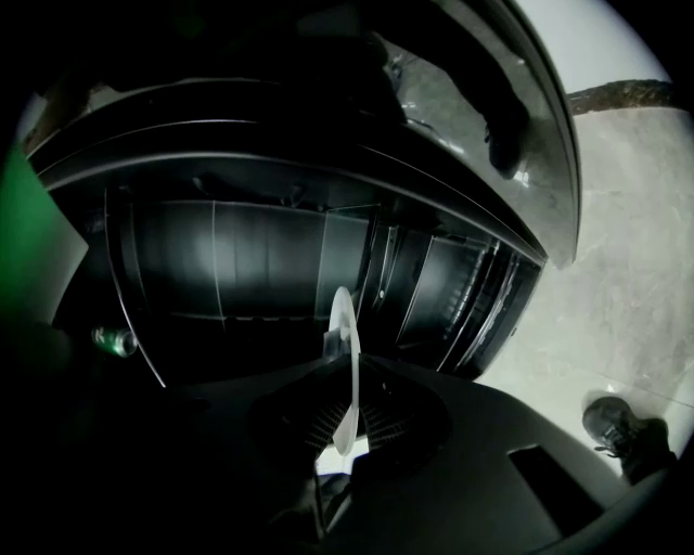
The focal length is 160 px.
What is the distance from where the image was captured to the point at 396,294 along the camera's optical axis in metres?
0.404

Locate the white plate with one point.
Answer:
(343, 312)

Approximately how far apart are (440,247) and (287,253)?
0.326 meters

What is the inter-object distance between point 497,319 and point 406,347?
0.241 m

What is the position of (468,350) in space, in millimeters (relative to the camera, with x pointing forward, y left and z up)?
(340, -290, -189)

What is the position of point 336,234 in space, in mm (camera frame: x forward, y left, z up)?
(358, 37, 91)

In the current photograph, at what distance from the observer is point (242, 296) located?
338 millimetres

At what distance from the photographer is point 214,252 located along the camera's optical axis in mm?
273

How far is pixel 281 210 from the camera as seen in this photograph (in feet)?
0.979

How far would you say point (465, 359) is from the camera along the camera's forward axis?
346 millimetres

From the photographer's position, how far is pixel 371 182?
65 mm

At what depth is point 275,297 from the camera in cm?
37.0

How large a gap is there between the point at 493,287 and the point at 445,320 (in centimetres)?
17.9

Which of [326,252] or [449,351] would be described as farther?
[326,252]

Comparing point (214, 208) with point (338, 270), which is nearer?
point (214, 208)

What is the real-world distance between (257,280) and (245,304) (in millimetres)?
71

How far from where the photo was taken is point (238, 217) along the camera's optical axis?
0.883ft

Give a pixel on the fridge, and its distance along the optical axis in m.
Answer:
[260,255], 0.320 m

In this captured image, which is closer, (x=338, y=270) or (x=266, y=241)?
(x=266, y=241)
